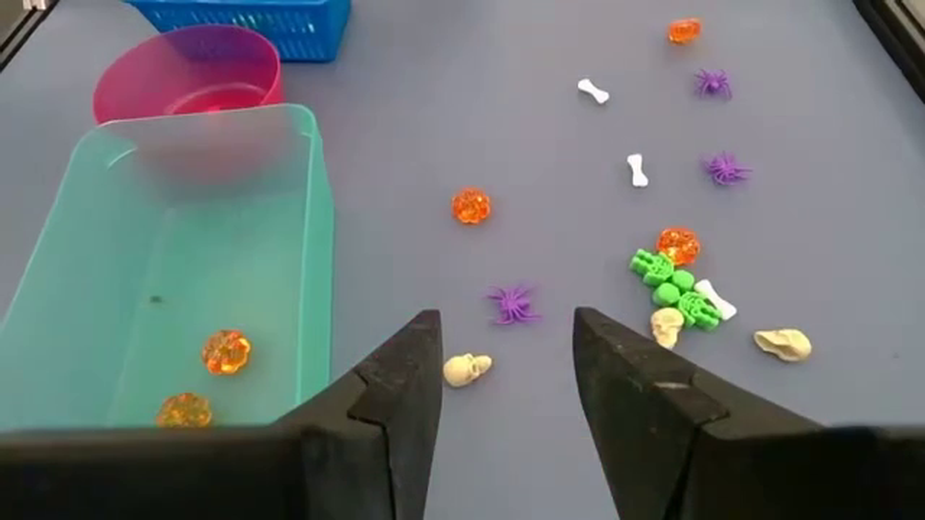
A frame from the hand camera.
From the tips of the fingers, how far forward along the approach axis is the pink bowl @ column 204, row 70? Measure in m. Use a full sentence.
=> The gripper's remaining advance to be level with the pink bowl @ column 204, row 70 is 0.285 meters.
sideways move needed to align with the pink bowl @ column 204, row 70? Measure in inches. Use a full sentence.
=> The left/right gap between the gripper fingers and the pink bowl @ column 204, row 70 measures 8.1 inches to the left.
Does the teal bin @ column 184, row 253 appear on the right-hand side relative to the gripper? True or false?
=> false
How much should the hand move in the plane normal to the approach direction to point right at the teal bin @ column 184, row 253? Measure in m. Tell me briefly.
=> Shift 0.182 meters to the left and 0.043 meters down.
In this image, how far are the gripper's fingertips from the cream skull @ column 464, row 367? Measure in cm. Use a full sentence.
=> The gap from the gripper tips to the cream skull @ column 464, row 367 is around 13.2 centimeters.
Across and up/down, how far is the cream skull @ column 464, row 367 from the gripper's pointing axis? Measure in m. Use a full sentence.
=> It's 0.009 meters to the left and 0.078 meters down in the gripper's frame.
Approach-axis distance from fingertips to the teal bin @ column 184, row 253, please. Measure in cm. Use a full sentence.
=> Counting only the direction the gripper points, the teal bin @ column 184, row 253 is ahead of the jaw tips by 17.6 centimeters.
